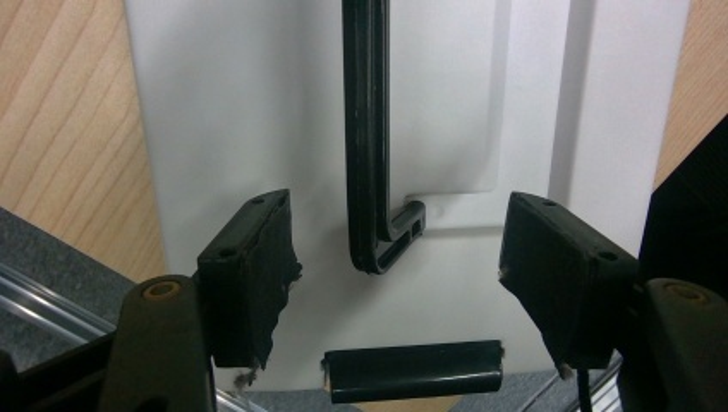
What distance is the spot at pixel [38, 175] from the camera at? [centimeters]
14.8 centimeters.
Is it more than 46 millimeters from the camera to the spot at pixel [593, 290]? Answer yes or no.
Yes.
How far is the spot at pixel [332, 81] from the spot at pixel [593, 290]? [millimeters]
98 millimeters.
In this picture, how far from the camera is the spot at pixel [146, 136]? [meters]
0.127 meters.
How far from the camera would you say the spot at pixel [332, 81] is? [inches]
5.0 inches.
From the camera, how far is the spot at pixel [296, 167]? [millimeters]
132 millimeters.
